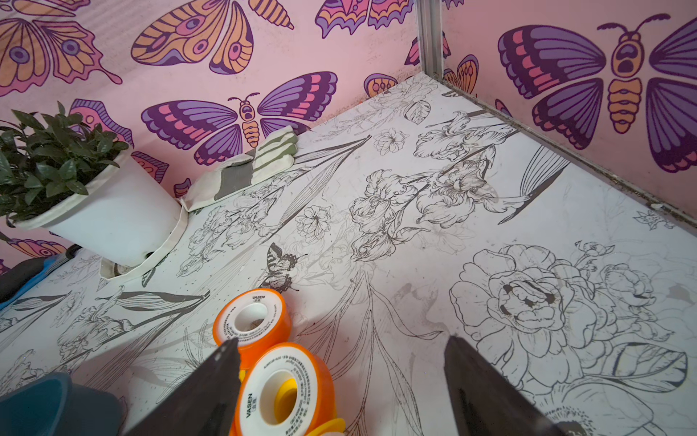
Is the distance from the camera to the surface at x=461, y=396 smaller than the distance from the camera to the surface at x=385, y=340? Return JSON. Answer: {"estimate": true}
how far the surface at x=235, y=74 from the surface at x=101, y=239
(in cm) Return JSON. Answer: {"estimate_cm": 33.8}
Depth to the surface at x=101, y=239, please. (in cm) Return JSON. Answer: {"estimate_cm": 36.7}
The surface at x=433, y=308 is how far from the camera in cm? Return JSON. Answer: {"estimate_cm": 22.6}
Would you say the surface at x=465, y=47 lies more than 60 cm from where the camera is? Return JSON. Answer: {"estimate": false}
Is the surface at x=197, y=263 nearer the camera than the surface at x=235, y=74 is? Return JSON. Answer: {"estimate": true}
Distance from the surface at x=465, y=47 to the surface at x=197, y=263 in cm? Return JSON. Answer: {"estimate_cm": 56.5}
